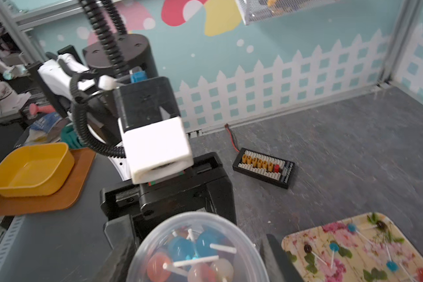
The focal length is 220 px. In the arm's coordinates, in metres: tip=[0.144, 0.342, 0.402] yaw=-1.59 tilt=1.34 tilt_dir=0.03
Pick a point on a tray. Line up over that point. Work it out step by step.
Tray: pixel (326, 267)
Spot straight below the gripper: (193, 256)
Gap right in the picture ≈ 0.169 m
Gap up in the picture ≈ 0.122 m (as if seen from straight overhead; perspective puts the point's pixel below the landing spot)
Picture right, in the arm's axes = (cos(yaw), sin(yaw)) = (cos(-1.59), sin(-1.59)) = (-0.019, -1.000)
Picture up, in the arm's axes = (-sin(yaw), cos(yaw)) = (1.000, -0.019)
Move = gap right × picture right + gap up × picture up = 0.169 × (-0.019, -1.000) + 0.122 × (1.000, -0.019) = (0.119, -0.171) m
New position = tip + move = (0.144, 0.342) + (0.119, -0.171) = (0.263, 0.171) m
Length of the move = √(0.119² + (-0.171)²) = 0.208 m
Lined up to begin with (within 0.02 m)? 0.208 ≥ 0.02, so no
